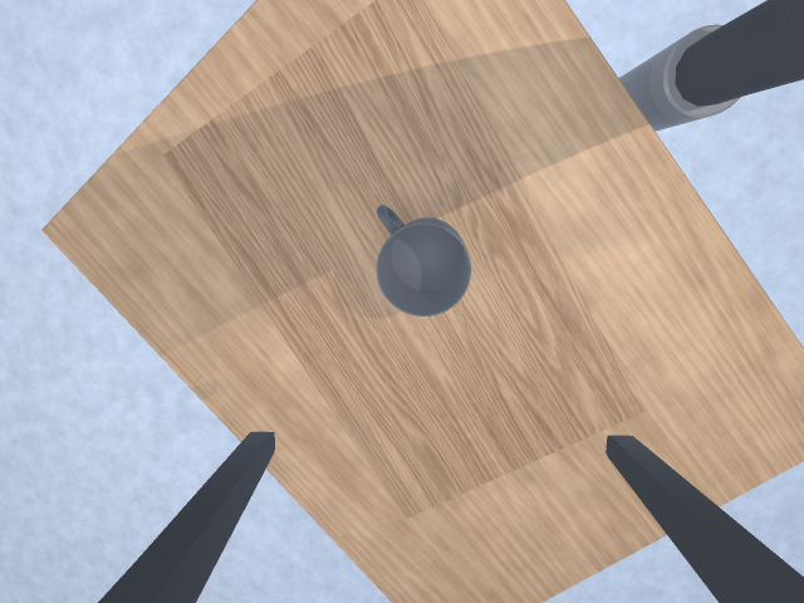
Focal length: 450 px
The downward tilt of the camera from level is 75 deg.
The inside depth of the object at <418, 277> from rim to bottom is 11 cm.
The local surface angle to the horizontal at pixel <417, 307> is 89 deg.
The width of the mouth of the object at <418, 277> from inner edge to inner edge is 9 cm.
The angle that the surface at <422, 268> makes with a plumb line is 90 deg.
